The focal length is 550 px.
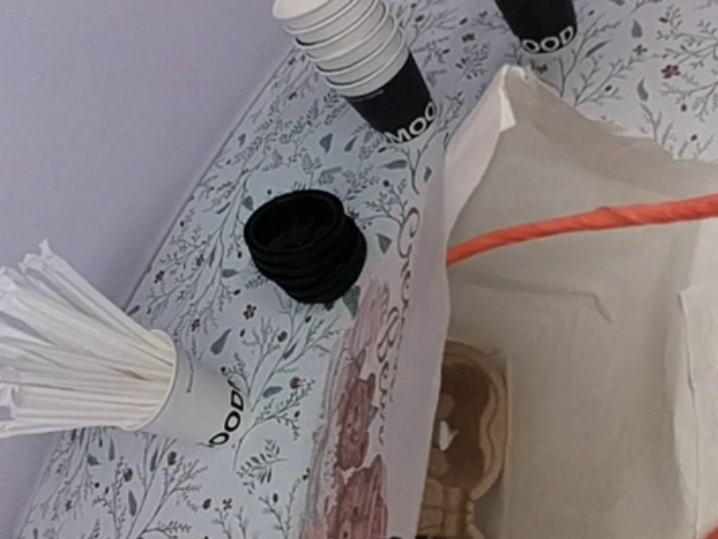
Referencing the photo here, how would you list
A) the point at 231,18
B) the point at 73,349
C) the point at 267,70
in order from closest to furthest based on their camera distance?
the point at 73,349, the point at 231,18, the point at 267,70

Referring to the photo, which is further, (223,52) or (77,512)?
(223,52)

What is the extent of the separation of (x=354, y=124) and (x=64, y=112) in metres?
0.365

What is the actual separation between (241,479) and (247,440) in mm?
36

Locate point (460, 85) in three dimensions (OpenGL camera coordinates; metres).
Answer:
(0.107, 0.200, -0.569)

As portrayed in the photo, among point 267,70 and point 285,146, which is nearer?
point 285,146

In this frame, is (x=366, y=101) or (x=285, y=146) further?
(x=285, y=146)

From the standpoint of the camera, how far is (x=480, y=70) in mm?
565

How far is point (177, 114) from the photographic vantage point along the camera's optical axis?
72.8 cm

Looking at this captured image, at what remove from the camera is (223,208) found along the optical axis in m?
0.681

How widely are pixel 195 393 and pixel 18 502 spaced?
45.8cm

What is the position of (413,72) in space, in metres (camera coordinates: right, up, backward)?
(0.049, 0.185, -0.494)

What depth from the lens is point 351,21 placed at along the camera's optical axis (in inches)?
16.79

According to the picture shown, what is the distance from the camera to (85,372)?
0.395 metres

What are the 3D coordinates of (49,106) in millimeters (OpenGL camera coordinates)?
(-383, 200, -591)

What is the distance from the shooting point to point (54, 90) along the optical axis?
0.592 m

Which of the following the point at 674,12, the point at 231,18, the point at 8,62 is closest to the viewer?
the point at 674,12

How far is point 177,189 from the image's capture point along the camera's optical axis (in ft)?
2.468

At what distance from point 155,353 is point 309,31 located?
0.294 metres

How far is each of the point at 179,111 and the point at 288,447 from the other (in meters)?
0.498

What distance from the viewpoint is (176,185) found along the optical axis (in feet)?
2.457

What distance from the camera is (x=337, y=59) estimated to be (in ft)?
1.479

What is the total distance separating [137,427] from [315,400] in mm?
152
